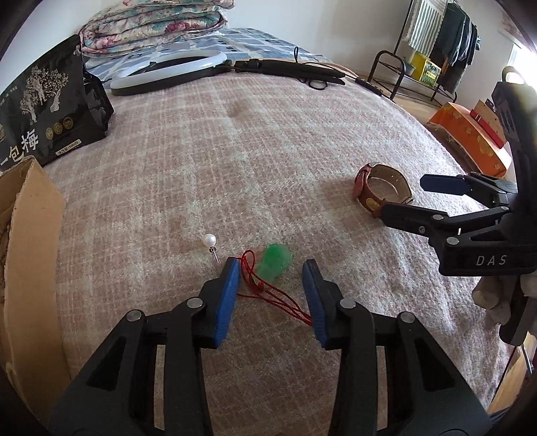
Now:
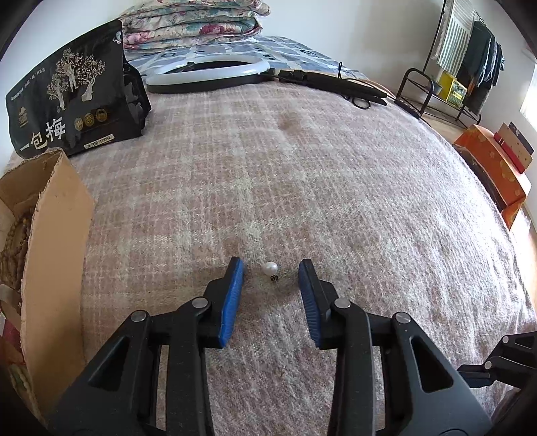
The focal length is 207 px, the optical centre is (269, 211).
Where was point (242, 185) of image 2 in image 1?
[187, 170]
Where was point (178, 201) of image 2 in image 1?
[133, 190]
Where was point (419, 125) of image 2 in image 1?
[381, 101]
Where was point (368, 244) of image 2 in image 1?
[308, 215]
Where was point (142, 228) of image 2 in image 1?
[103, 218]
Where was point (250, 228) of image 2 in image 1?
[192, 207]
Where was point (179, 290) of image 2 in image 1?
[131, 267]
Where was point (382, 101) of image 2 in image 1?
[340, 80]
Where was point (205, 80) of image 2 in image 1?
[163, 78]
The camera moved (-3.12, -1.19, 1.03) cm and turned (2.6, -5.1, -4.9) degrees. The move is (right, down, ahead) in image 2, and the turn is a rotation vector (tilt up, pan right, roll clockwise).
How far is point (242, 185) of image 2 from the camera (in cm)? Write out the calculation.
In image 1: (187, 170)
Lens distortion: too large to triangulate
Depth ≈ 16.3 cm
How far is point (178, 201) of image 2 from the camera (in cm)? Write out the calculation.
In image 1: (133, 190)
Lens distortion: too large to triangulate
Depth ≈ 14.8 cm
